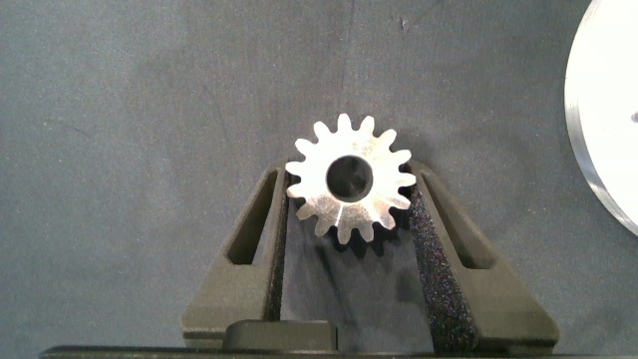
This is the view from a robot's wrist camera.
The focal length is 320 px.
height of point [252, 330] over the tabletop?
It's 72 mm up.
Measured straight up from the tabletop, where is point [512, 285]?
Its height is 58 mm.
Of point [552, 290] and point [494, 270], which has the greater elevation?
It's point [494, 270].
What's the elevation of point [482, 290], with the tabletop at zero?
It's 59 mm up.
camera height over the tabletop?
It's 131 mm up.
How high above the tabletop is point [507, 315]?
It's 64 mm up.
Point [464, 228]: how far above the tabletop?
Its height is 41 mm.
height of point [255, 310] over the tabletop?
It's 66 mm up.
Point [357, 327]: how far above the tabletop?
It's 0 mm up.
